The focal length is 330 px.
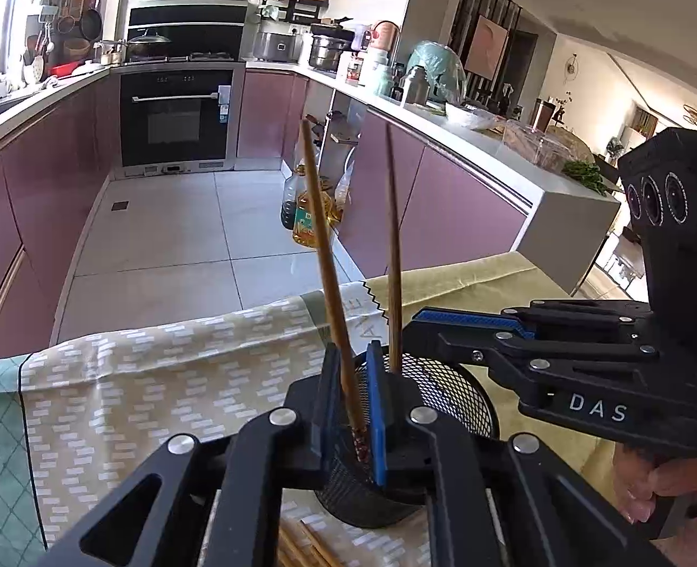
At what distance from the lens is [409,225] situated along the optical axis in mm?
1077

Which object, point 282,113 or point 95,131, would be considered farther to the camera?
point 282,113

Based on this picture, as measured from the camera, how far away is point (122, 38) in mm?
1478

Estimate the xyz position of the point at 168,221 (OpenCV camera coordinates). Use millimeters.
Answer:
(-986, -327, 1606)

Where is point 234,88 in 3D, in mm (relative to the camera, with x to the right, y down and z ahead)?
(-745, -1248, 1800)

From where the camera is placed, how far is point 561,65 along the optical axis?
125.40 inches

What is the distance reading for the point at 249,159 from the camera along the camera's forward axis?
2.212 meters

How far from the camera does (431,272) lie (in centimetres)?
40.8

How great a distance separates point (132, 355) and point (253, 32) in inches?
104.74

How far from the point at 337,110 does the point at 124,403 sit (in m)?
1.651

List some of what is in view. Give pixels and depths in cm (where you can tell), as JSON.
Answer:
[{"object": "black mesh cup", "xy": [451, 395]}, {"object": "patterned tablecloth", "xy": [146, 382], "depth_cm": 21.3}, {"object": "brown chopstick", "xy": [328, 263]}]

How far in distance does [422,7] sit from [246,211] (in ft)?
5.029

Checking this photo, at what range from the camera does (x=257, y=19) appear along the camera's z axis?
6.148 ft

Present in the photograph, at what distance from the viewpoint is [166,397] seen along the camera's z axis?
0.703 feet

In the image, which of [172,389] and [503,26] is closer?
[172,389]

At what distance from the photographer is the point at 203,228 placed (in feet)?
5.336

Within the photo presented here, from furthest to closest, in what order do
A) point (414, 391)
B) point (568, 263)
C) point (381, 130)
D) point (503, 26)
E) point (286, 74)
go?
point (503, 26) → point (286, 74) → point (381, 130) → point (568, 263) → point (414, 391)

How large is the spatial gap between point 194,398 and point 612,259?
4937 millimetres
